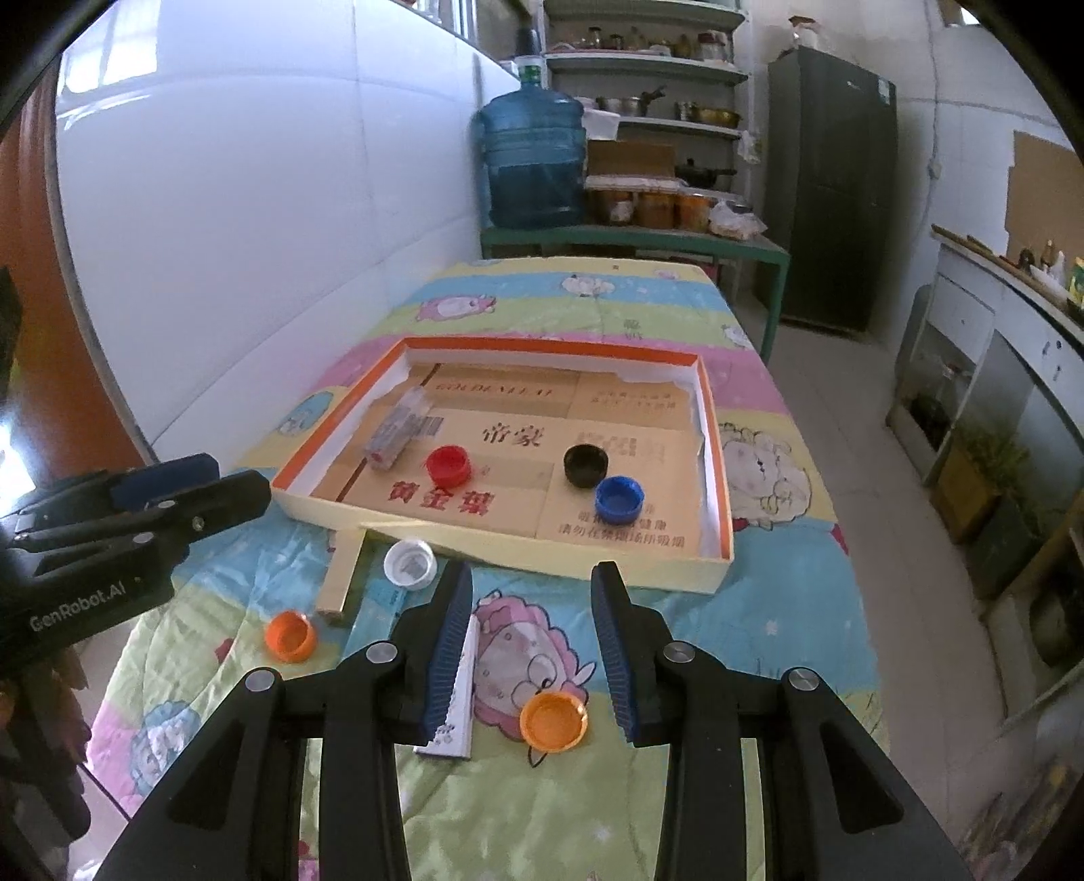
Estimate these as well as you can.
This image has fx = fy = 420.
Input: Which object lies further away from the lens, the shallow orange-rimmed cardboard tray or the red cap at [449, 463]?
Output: shallow orange-rimmed cardboard tray
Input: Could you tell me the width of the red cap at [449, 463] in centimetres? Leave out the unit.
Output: 3.0
